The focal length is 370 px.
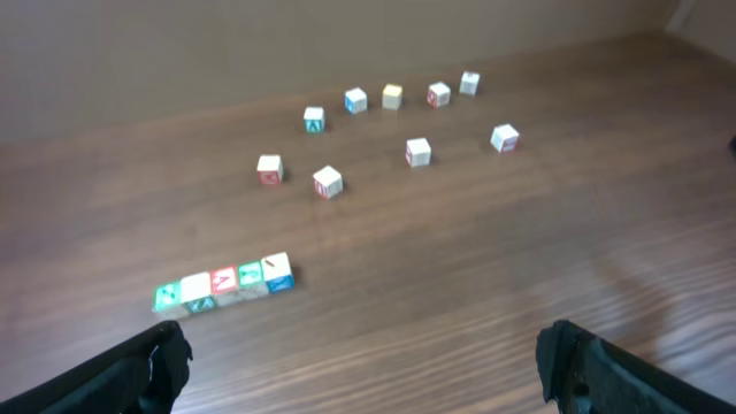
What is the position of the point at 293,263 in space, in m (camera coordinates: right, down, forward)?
(-0.094, 0.070, 0.470)

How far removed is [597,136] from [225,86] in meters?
0.657

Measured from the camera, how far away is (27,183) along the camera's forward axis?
567 mm

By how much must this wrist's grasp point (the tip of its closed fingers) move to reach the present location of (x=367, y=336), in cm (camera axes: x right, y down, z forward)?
(0.0, 10.6, 31.3)

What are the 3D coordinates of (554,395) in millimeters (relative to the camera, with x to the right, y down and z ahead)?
(47, 47, 94)

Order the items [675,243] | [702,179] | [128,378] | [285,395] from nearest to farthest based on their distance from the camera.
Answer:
[128,378], [285,395], [675,243], [702,179]

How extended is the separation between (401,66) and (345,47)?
0.127 m

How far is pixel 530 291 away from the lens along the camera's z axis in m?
0.442

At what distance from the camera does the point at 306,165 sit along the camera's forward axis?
58.7 cm

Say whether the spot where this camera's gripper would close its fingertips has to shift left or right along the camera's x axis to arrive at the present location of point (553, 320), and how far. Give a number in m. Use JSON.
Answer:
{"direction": "right", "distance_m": 0.209}

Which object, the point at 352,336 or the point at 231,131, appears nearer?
the point at 352,336

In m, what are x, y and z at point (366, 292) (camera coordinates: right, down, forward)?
(-0.003, 0.100, 0.443)

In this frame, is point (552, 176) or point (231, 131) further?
point (231, 131)

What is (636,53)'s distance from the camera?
0.819 m

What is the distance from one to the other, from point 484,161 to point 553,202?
120mm

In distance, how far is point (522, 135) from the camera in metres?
0.634

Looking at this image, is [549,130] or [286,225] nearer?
[286,225]

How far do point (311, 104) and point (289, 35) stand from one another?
12.2 cm

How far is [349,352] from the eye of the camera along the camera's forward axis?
0.397 meters

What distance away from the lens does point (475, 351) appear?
39.6 centimetres

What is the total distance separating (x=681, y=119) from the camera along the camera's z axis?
0.662 metres

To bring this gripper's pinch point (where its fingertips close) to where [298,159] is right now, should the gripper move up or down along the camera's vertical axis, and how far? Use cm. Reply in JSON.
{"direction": "up", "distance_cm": 11.2}

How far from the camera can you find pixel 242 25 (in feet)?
1.988

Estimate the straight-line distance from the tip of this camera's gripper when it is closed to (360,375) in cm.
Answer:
31.8

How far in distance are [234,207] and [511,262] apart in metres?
0.382

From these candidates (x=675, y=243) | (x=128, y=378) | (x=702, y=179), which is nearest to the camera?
(x=128, y=378)

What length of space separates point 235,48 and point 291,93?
12.8 centimetres
